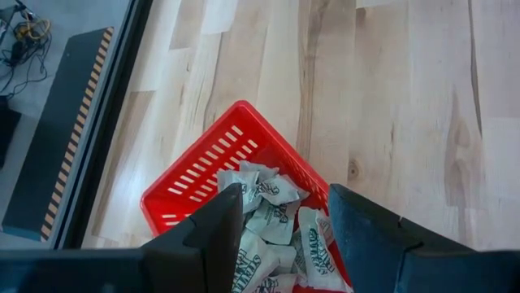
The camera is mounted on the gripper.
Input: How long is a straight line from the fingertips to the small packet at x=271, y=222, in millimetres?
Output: 79 mm
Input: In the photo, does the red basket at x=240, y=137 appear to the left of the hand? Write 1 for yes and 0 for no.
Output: 1
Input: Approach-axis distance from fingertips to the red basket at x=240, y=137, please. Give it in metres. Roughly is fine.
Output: 0.11 m
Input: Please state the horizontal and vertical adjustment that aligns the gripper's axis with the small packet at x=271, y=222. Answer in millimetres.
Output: left 4 mm, then down 55 mm
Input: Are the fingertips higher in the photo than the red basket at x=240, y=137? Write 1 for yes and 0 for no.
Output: 0
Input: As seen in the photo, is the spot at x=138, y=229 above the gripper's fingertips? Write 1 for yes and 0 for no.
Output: 0
